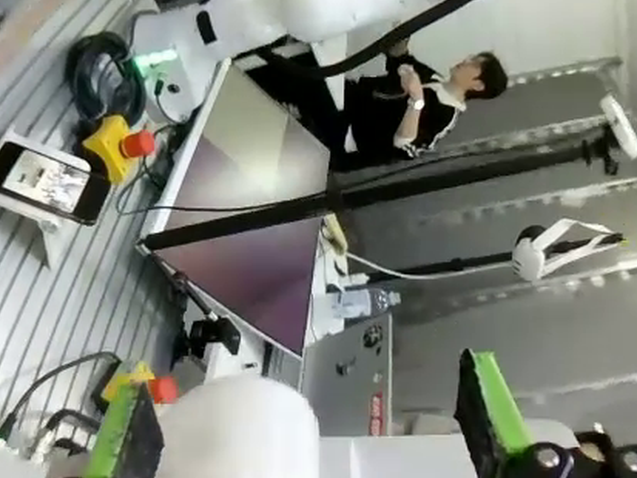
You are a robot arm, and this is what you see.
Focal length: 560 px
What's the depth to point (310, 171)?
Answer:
Roughly 52.2 inches
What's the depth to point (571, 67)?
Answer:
Roughly 157.6 inches
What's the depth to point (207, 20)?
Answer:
Roughly 34.8 inches
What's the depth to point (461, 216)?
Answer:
Roughly 146.9 inches
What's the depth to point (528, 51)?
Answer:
Roughly 155.2 inches
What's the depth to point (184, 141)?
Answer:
Roughly 40.7 inches
